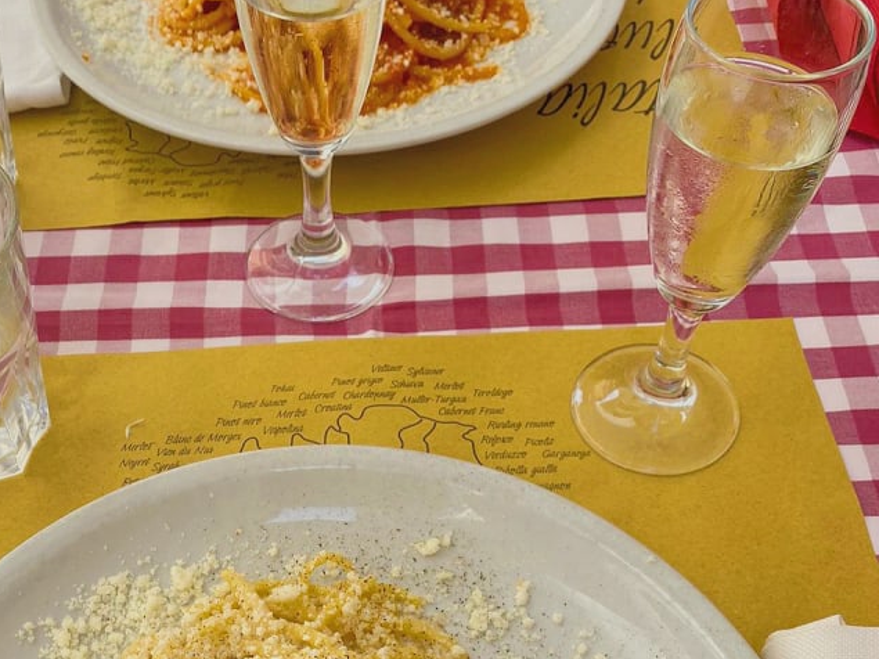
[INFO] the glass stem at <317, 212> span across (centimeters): 1.1
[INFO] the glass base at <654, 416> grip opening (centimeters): 5.8
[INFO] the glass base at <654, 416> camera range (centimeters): 63.0
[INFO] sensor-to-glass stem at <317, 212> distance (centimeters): 66.9
